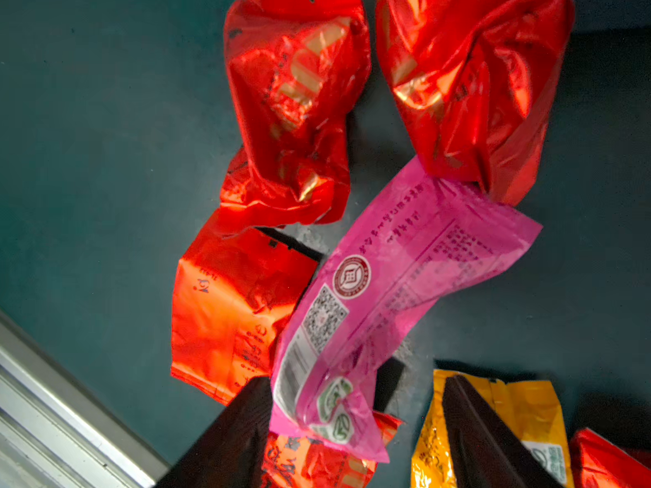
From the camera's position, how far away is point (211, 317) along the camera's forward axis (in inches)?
5.17

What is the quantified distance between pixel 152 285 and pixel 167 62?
0.107m

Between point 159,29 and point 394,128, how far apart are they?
0.118 meters

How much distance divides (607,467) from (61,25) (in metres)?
0.314

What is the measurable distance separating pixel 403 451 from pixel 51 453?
0.229m

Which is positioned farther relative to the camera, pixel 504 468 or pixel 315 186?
pixel 315 186

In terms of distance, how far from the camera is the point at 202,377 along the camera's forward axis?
6.08 inches

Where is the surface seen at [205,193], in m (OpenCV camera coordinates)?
(-0.061, -0.024, 0.146)

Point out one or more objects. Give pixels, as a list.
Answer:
- loose pink sachet (394, 275)

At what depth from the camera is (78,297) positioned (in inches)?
6.79

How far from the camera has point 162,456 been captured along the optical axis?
7.33 inches

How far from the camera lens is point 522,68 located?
7.2 cm

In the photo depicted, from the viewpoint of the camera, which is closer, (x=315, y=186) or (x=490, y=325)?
(x=315, y=186)

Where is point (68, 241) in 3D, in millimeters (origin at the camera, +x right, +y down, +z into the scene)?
(-144, -2, 166)

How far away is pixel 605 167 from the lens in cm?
11.1

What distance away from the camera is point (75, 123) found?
0.494 ft

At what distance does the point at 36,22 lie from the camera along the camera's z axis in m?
0.144
